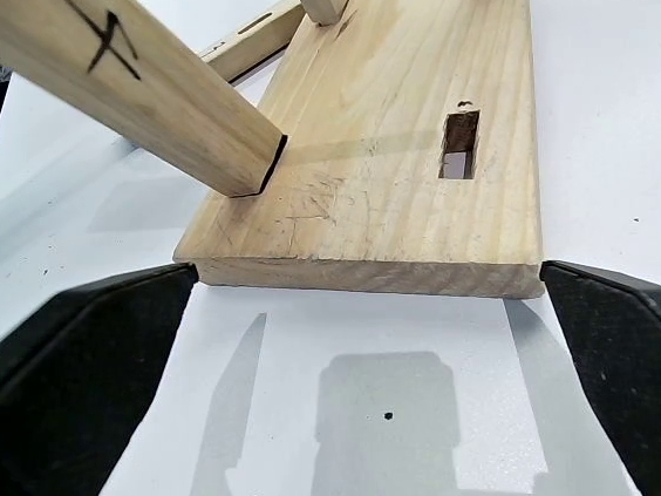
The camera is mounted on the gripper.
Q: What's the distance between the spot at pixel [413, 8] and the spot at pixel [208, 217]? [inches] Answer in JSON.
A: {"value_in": 5.6}
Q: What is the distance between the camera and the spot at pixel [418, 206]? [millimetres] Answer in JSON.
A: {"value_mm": 105}
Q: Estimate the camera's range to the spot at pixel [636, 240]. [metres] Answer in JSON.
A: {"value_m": 0.107}
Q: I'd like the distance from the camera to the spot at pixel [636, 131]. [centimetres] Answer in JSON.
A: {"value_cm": 12.8}
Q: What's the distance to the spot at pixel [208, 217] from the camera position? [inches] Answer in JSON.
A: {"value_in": 6.1}
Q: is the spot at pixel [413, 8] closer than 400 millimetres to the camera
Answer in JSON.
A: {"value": true}
